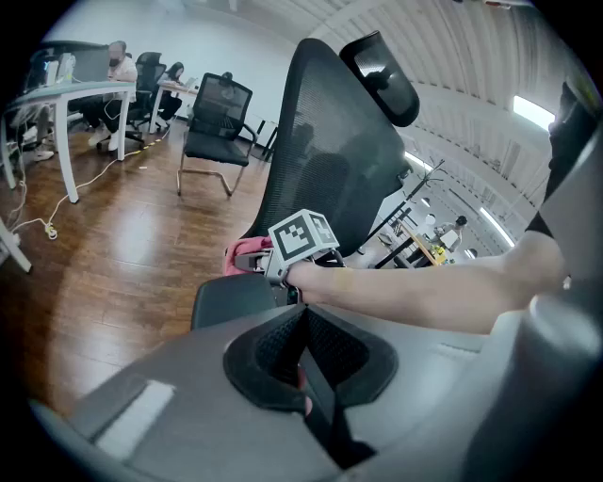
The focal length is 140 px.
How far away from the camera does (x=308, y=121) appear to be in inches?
8.73

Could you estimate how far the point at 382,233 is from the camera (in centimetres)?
330.4

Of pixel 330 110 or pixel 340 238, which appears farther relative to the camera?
pixel 340 238

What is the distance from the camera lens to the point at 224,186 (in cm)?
130.0

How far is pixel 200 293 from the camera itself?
98mm

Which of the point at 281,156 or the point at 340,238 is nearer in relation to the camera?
the point at 281,156

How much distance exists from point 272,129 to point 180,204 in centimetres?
249.7

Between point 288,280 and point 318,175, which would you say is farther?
point 318,175

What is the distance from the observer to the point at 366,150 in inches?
12.53

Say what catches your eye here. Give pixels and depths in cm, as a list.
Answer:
- cloth [246, 251]: 26.8 cm

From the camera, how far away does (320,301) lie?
0.660 feet

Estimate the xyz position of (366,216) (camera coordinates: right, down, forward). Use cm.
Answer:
(21.2, -7.4, 44.4)

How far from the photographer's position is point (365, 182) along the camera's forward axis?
0.37 meters

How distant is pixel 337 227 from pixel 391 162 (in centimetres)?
29.5

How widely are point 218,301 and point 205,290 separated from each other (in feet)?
0.05

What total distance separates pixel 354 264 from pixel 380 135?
1.59 metres

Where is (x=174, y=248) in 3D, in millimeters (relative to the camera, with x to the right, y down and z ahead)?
(-738, 57, 664)

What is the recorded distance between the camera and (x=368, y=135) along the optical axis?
30.1 centimetres
